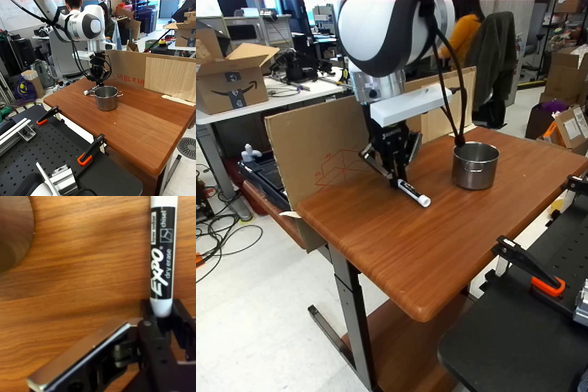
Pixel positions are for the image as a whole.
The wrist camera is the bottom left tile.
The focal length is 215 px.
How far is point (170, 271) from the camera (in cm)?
14.6
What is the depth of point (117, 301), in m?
0.179
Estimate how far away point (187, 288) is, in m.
0.172
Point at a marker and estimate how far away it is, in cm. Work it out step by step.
Position in the image: (162, 254)
Edge pixels: (150, 249), (174, 250)
Size in the image = sqrt((174 - 150)**2 + (250 - 249)**2) = 24 px
Real size ~ 1.6 cm
Distance from the camera = focal length * real size / size in the image = 215 * 1.6 / 24 = 14.3 cm
